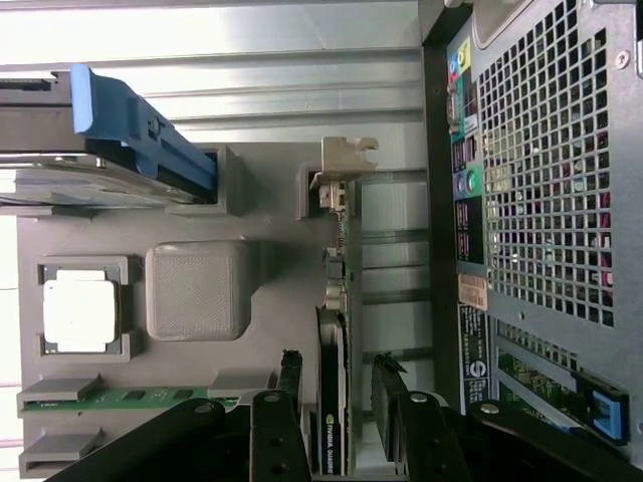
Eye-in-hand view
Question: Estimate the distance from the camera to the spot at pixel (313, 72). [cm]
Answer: 25.7

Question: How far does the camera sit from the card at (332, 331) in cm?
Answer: 18.3

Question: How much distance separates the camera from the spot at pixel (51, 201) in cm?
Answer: 20.1

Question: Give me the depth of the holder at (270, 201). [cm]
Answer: 25.4

